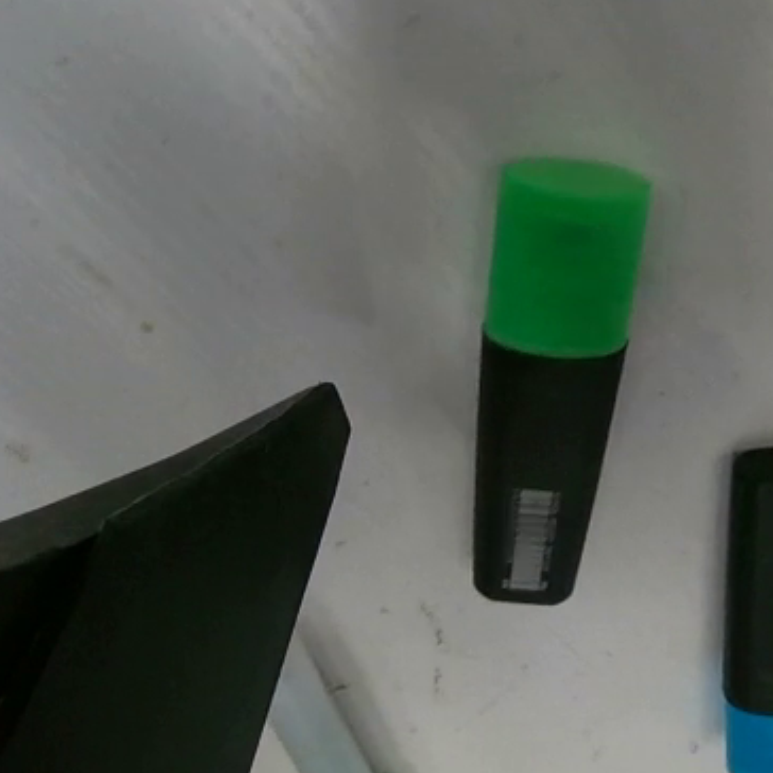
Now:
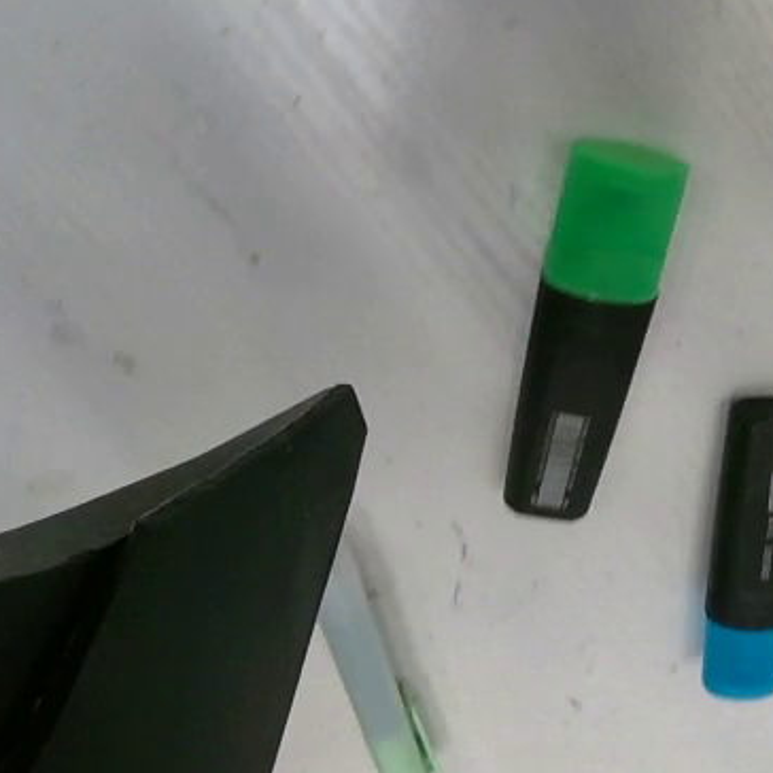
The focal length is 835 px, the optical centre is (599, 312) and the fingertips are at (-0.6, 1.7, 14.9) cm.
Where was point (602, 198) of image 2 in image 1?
[546, 235]
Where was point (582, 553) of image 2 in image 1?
[574, 632]
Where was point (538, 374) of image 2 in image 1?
[494, 443]
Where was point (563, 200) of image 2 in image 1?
[500, 240]
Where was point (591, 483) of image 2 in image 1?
[572, 560]
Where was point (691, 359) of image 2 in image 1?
[679, 411]
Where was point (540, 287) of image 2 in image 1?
[484, 345]
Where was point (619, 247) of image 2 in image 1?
[573, 291]
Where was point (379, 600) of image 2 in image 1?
[349, 692]
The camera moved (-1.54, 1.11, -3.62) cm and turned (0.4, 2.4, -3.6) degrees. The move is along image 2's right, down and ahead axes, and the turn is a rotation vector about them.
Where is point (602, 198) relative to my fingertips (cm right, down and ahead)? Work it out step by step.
Same point in image 1: (546, 235)
Lens distortion: small
Corrected for the turn = (546, 235) rotated by (-0.4, -2.4, 3.6) degrees = (516, 236)
Shift in x = 516 - 602 = -86 px
Pixels from centre = 516 - 599 = -83 px
Depth = (focal length * move right - pixels from centre * move ahead) / shift = (835 * (-1.54) - (-83) * (-3.62)) / (-86) = (-1285.9 - 300.46) / (-86) = -1586.36 / (-86) = 18.4 cm
Right of the camera = (x - centre x) * depth / focal length = (602 - 599) * 18.4 / 835 = 0.1 cm
Down from the camera = (y - centre y) * depth / focal length = (198 - 312) * 18.4 / 835 = -2.5 cm
Offset = (right, down, depth) - fingertips = (0.1, -2.5, 18.4) - (-0.6, 1.7, 14.9) = (0.7, -4.2, 3.5) cm
Would closing now pinch that exact spot? no
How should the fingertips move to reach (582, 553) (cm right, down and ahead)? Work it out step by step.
Same point in image 1: (574, 632)
Lens distortion: small
Corrected for the turn = (574, 632) rotated by (-0.4, -2.4, 3.6) degrees = (518, 636)
Shift in y = 636 - 553 = 83 px
Pixels from centre = 636 - 312 = 324 px
Depth = (focal length * move down - pixels from centre * move ahead) / shift = (835 * 1.11 - 324 * (-3.62)) / 83 = (926.85 - (-1172.88)) / 83 = 2099.73 / 83 = 25.3 cm
Right of the camera = (x - centre x) * depth / focal length = (582 - 599) * 25.3 / 835 = -0.5 cm
Down from the camera = (y - centre y) * depth / focal length = (553 - 312) * 25.3 / 835 = 7.3 cm
Offset = (right, down, depth) - fingertips = (-0.5, 7.3, 25.3) - (-0.6, 1.7, 14.9) = (0.1, 5.6, 10.4) cm
Would closing now pinch that exact spot? no
